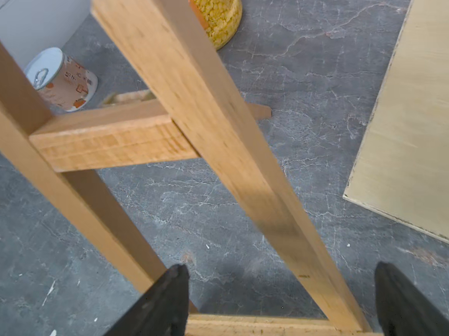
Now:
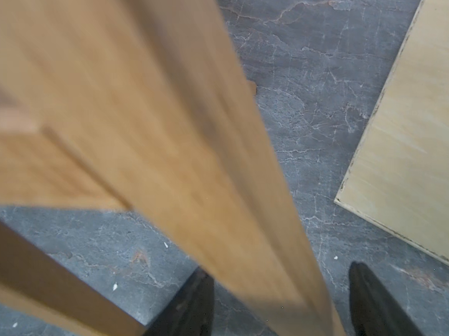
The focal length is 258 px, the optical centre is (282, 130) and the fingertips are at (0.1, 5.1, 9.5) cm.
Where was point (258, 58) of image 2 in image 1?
[270, 86]
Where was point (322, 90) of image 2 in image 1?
[326, 106]
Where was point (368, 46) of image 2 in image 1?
[362, 65]
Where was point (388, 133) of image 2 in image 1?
[384, 135]
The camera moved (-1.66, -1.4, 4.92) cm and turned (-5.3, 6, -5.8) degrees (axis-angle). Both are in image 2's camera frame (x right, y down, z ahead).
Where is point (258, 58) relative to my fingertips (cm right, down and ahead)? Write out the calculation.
Match in image 1: (270, 86)
Lens distortion: small, but non-square pixels can throw off triangulation
Depth by eye ≈ 28.8 cm
Right of the camera ≈ -2.7 cm
Down from the camera ≈ -7.6 cm
From the fingertips = (right, down, depth) - fingertips = (-2.7, -7.6, 28.8) - (0.1, 5.1, 9.5) = (-2.8, -12.7, 19.3) cm
Between the fingers? no
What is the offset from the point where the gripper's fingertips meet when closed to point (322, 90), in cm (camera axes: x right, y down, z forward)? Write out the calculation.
Match in image 1: (326, 106)
Lens distortion: small
With the camera's turn undone = (326, 106) rotated by (5.3, -6, 5.8) degrees = (302, 85)
Shift in x = 302 - 322 = -20 px
Pixels from centre = 302 - 282 = 20 px
Depth = (focal length × move right - pixels from centre × move ahead) / shift = (258 × (-1.66) - 20 × 4.92) / (-20) = (-428.28 - 98.4) / (-20) = -526.68 / (-20) = 26.3 cm
Right of the camera ≈ 4.2 cm
Down from the camera ≈ -3.8 cm
From the fingertips = (right, down, depth) - fingertips = (4.2, -3.8, 26.3) - (0.1, 5.1, 9.5) = (4.1, -8.9, 16.8) cm
Between the fingers? no
